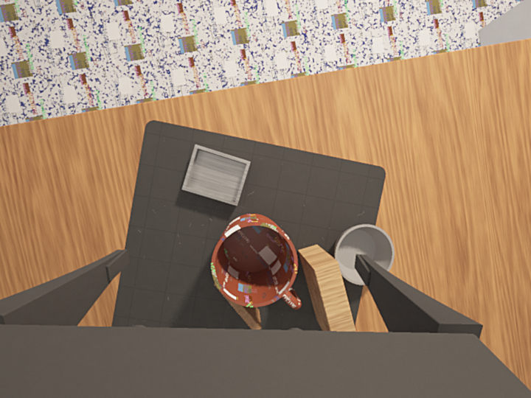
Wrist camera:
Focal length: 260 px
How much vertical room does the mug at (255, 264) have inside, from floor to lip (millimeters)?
88
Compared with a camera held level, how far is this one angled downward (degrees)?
84
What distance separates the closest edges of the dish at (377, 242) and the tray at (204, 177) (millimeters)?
134
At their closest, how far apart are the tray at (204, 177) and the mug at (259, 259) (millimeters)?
15
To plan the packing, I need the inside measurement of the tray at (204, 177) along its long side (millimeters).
62
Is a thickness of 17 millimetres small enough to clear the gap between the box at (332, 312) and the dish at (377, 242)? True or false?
false
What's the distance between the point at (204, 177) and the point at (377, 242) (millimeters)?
245
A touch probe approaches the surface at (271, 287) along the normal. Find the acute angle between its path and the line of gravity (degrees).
90
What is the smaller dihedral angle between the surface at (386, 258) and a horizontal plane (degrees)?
73
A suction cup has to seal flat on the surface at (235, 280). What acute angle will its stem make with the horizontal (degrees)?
1
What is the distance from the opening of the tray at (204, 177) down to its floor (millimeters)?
14
